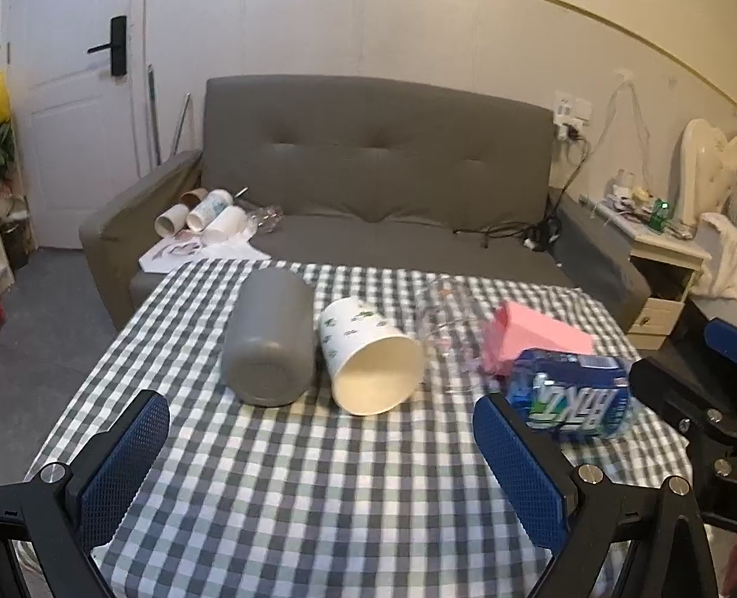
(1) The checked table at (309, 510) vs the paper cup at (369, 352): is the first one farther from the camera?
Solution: no
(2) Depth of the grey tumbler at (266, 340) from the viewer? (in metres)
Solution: approximately 0.246 m
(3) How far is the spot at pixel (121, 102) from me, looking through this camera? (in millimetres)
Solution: approximately 1055 mm
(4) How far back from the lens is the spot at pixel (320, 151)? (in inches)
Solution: approximately 42.3 in
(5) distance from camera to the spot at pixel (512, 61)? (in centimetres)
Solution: approximately 100.4 cm
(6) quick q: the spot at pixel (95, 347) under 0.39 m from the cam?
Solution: no
